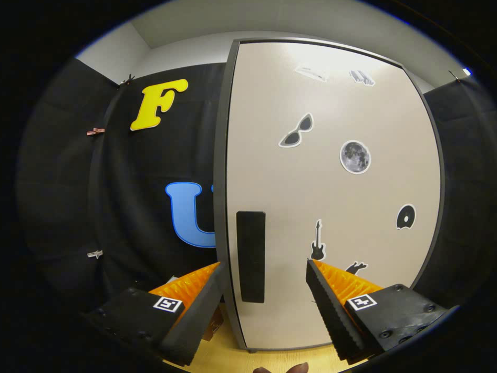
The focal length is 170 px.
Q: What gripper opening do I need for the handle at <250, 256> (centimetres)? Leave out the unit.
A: 3.3
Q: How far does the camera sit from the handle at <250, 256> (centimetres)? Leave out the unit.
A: 19.2
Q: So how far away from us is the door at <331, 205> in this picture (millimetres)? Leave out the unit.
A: 195
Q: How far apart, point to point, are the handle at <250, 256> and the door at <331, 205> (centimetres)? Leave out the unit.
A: 11.9
